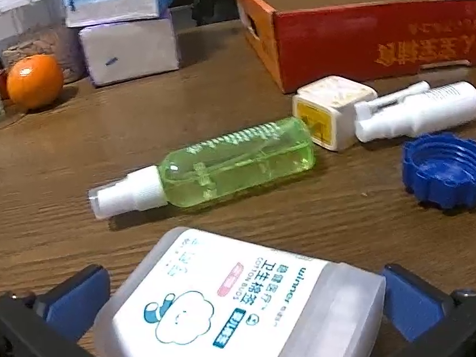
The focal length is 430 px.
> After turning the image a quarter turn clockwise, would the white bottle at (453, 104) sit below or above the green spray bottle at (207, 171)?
below
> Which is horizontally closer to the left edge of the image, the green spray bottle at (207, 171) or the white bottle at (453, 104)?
the green spray bottle
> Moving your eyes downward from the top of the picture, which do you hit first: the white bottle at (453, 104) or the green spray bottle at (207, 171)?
the white bottle
